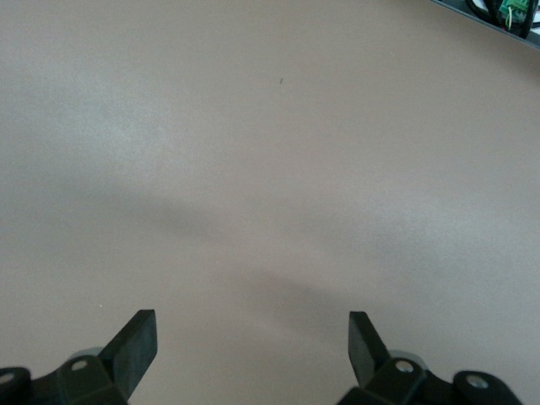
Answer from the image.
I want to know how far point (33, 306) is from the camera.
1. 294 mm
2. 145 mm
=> 1
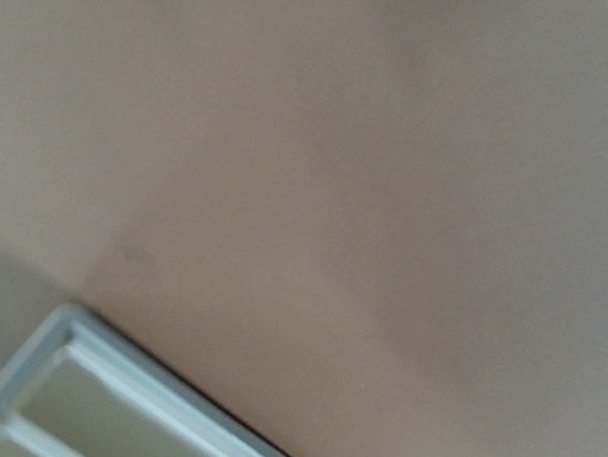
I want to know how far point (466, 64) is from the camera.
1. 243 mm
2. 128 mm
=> 1
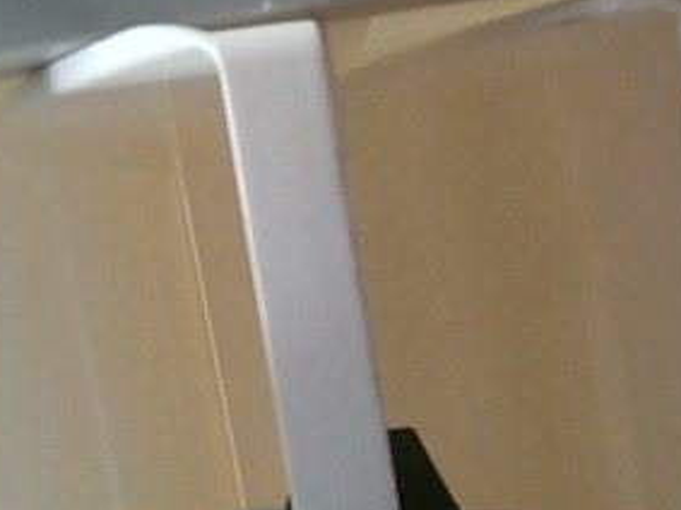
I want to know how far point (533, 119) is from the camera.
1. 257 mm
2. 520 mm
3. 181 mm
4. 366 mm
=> 3
